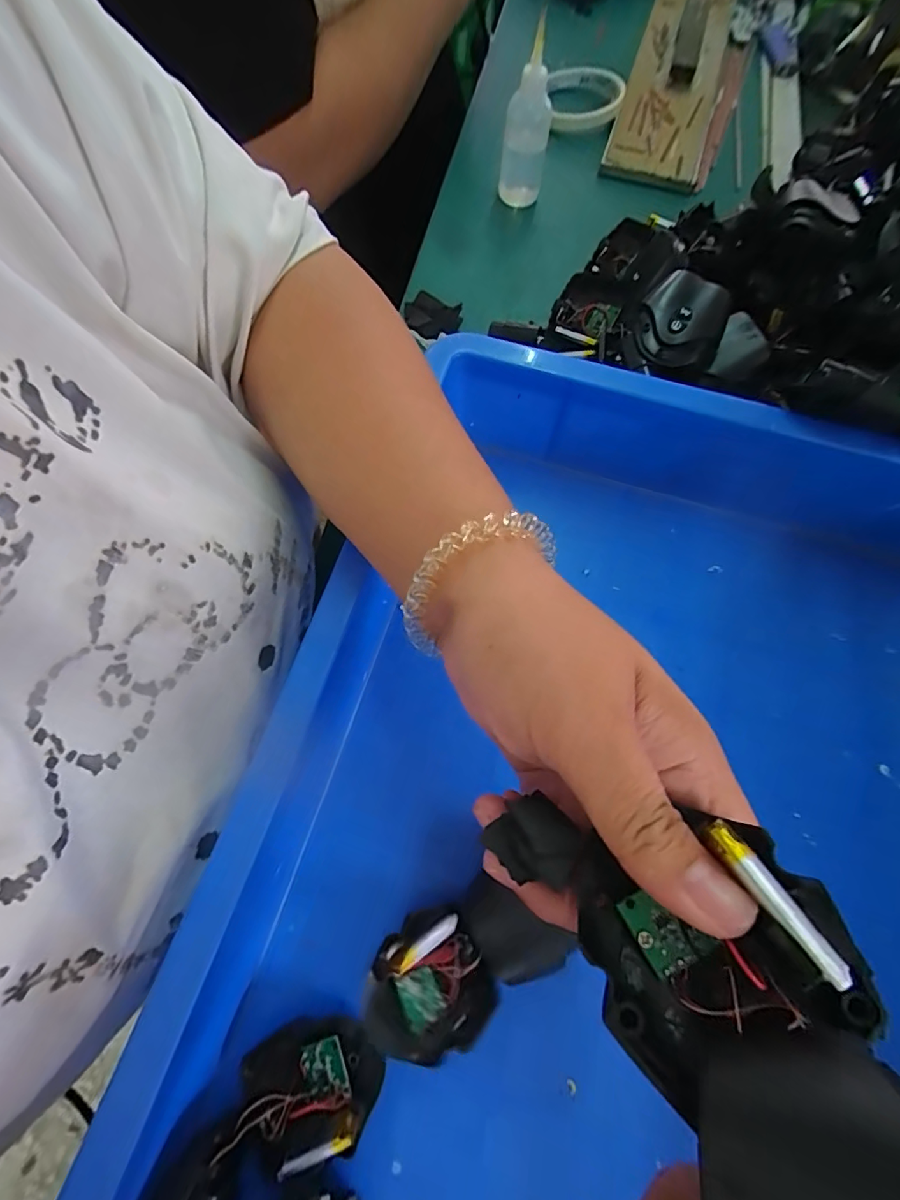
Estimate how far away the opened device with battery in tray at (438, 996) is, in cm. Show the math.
Edges: (429, 906), (429, 1067)
Physical span ≈ 7.5 cm
Span in the image = 1067 − 906 = 161 px
Focal length ≈ 480 px
Depth = focal length × physical span / span in the image = 480 × 7.5 / 161 = 22.4 cm
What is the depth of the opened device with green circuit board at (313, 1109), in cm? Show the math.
Edges: (301, 1017), (301, 1174)
Physical span ≈ 7.0 cm
Span in the image = 1174 − 1017 = 157 px
Depth = focal length × physical span / span in the image = 480 × 7.0 / 157 = 21.4 cm
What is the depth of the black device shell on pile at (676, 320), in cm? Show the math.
Edges: (680, 269), (680, 372)
Physical span ≈ 6.4 cm
Span in the image = 372 − 269 = 103 px
Depth = focal length × physical span / span in the image = 480 × 6.4 / 103 = 29.8 cm
